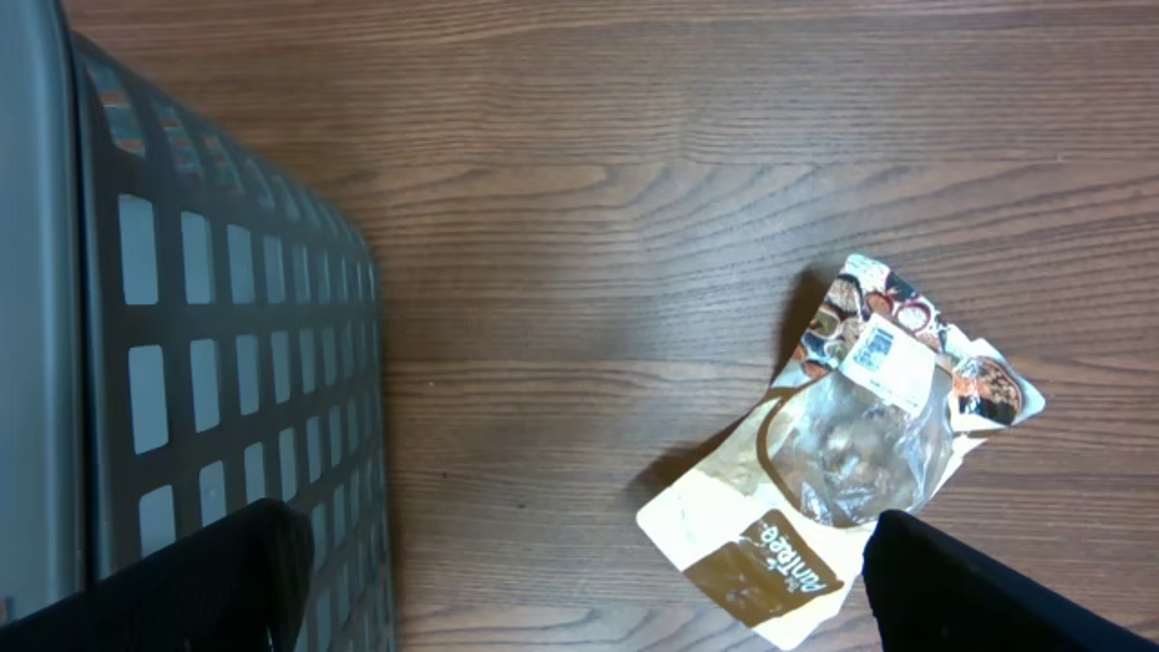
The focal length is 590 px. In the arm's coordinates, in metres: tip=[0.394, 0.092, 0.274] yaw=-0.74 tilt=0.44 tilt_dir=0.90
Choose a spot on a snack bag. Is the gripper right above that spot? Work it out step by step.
Snack bag: at (891, 397)
Going straight down, the gripper lands at: (594, 372)
Offset right in the picture ≈ 0.165 m
Offset up in the picture ≈ -0.009 m
Picture right, in the arm's axes = (cos(yaw), sin(yaw)) = (cos(-0.74), sin(-0.74)) = (0.738, -0.674)
Picture up, in the arm's axes = (-sin(yaw), cos(yaw)) = (0.674, 0.738)
Move = offset right × picture right + offset up × picture up = 0.165 × (0.738, -0.674) + (-0.009) × (0.674, 0.738) = (0.116, -0.118) m
New position = tip + move = (0.394, 0.092) + (0.116, -0.118) = (0.510, -0.026) m
Distance to move = √(0.116² + (-0.118)²) = 0.165 m
Lined up (within 0.02 m)? 0.165 ≥ 0.02, so no
